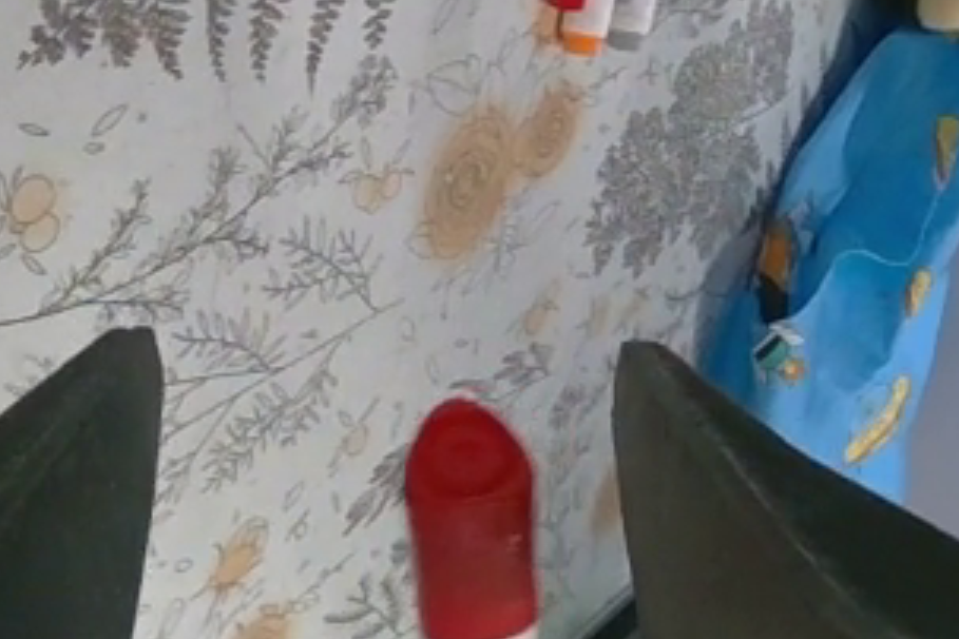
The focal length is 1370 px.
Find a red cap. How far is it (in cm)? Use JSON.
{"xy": [466, 466], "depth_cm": 12.6}
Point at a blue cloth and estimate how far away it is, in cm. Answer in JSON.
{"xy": [894, 162], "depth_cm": 59.0}
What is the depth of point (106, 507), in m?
0.12
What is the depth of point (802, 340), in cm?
55.6
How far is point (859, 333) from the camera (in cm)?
58.2
